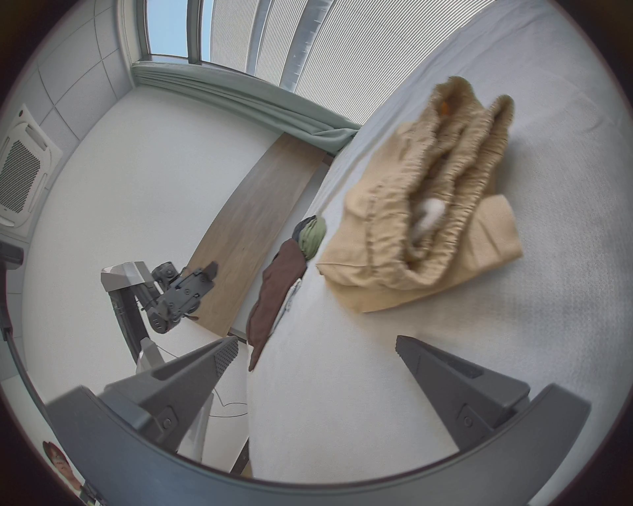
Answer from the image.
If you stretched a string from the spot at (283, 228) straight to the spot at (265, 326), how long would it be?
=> 71.0 centimetres or so.
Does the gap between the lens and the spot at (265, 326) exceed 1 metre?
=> Nope
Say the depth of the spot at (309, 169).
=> Maybe 117.8 centimetres.
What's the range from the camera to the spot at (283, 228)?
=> Close to 105.4 centimetres.
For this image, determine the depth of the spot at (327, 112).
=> It's roughly 92.7 centimetres from the lens.
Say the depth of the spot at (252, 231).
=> 98.6 centimetres.
